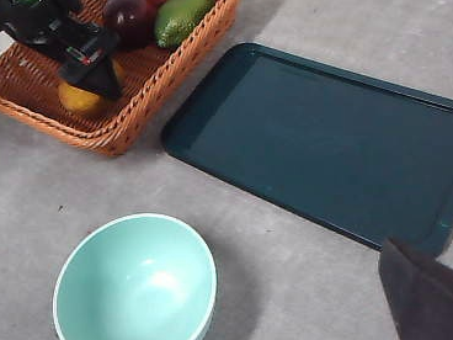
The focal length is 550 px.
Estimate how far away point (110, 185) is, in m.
0.525
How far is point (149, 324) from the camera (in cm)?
42.3
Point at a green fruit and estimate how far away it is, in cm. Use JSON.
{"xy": [184, 9], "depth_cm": 57.5}
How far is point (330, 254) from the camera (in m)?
0.434
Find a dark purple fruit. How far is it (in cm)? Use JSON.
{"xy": [129, 15], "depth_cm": 58.6}
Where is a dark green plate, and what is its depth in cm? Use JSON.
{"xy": [376, 159], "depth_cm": 47.5}
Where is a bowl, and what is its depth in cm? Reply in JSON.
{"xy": [134, 292], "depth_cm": 43.9}
